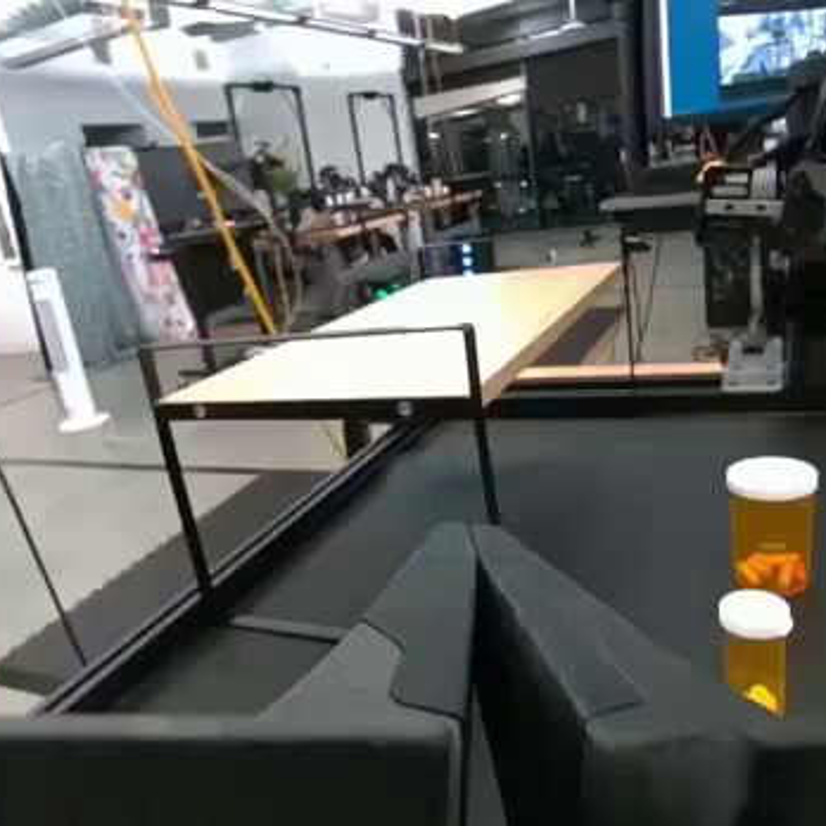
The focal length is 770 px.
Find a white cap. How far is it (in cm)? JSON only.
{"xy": [763, 478], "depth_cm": 41.6}
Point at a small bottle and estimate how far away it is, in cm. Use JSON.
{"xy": [753, 608], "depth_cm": 31.5}
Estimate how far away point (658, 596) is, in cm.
44.6
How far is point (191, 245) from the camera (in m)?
4.687
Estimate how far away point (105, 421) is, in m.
4.504
